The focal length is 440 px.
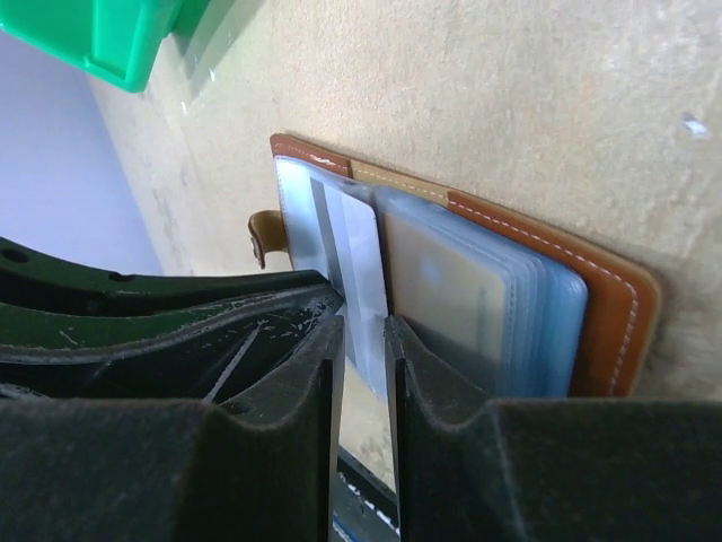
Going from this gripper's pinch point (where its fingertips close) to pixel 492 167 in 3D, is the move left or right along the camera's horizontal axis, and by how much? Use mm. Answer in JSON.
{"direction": "right", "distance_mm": 31}

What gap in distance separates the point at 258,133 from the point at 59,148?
558mm

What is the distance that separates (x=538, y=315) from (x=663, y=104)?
0.046m

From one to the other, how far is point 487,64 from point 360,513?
0.939ft

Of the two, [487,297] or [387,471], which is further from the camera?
[387,471]

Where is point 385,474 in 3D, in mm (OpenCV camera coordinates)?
(9, 108, 242)

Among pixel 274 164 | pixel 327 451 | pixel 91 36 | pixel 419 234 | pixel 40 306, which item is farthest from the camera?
pixel 91 36

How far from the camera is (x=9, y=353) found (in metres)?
0.114

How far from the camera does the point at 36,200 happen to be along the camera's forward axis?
599 mm

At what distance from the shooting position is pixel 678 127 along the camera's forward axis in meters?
0.073

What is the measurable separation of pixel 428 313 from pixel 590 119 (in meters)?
0.065

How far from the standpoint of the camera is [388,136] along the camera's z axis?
0.439 ft

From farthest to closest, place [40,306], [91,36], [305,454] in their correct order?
[91,36]
[40,306]
[305,454]

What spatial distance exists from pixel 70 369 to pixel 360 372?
0.106 meters

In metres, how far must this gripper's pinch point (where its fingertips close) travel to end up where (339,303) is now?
0.033

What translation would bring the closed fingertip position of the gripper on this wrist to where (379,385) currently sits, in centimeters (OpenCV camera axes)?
(0.6, 2.8, 2.9)

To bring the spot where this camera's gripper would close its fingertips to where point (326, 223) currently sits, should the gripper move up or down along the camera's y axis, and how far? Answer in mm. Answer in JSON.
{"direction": "up", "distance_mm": 36}

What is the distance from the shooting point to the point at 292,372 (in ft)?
0.309

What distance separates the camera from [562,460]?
3.2 cm

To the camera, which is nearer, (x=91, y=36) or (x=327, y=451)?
(x=327, y=451)

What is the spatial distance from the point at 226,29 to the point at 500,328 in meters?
0.182

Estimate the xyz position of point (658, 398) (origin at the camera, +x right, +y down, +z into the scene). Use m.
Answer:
(0.062, 0.026, 0.094)

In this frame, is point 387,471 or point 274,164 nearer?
point 274,164

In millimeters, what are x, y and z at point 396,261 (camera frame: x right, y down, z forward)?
(9, -5, 136)

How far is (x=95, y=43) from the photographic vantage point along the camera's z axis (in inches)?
8.52

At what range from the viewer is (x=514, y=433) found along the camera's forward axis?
0.033 meters

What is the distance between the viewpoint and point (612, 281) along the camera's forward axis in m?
0.086
